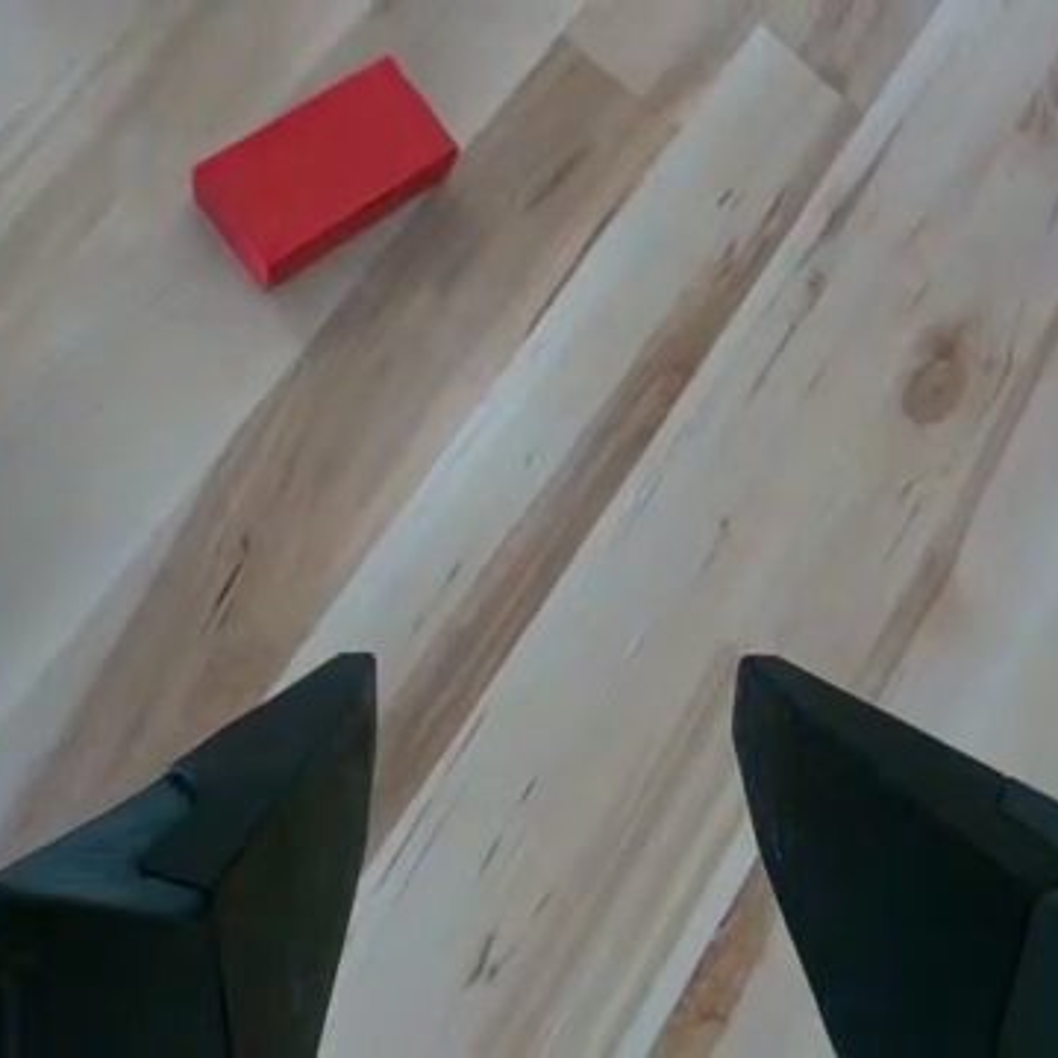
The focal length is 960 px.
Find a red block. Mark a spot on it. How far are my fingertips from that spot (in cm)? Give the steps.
Where the fingertips would meet: at (574, 705), depth ≈ 11.0 cm
Red block: at (333, 166), depth ≈ 23.6 cm
Forward = object depth − fingertip depth = 23.6 − 11.0 = 12.6 cm
Right of the fingertips ≈ -4.8 cm
Down from the fingertips ≈ -11.2 cm
Straight-line distance = √(forward² + right² + down²) = √(12.6² + (-4.8)² + (-11.2)²) = 17.5 cm
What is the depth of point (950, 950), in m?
0.068
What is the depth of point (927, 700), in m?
0.277
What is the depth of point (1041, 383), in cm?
30.2
